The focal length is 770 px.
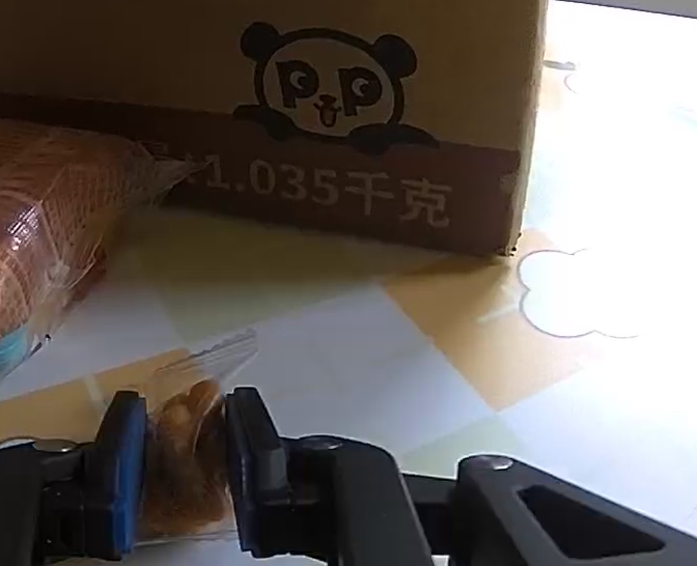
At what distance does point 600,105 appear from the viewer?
0.962 ft

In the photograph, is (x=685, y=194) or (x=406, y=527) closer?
(x=406, y=527)

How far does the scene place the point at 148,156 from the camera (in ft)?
0.70

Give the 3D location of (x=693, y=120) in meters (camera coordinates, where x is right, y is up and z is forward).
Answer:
(0.141, 0.061, 0.284)

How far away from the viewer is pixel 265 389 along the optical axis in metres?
0.18

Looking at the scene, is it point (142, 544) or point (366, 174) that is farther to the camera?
point (366, 174)

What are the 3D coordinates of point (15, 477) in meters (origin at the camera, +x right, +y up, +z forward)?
(-0.037, -0.023, 0.082)

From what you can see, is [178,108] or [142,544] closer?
[142,544]

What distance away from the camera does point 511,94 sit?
186 mm

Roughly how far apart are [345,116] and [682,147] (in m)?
0.14

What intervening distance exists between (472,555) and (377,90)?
0.13 m

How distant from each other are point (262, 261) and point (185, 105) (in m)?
0.05

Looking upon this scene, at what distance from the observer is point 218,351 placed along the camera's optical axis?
19.3 cm

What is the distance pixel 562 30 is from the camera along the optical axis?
35.3 cm

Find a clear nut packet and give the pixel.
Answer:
[183, 461]

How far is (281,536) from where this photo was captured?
0.10 metres

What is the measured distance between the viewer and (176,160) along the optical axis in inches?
8.81

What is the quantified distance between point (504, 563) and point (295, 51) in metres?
0.15
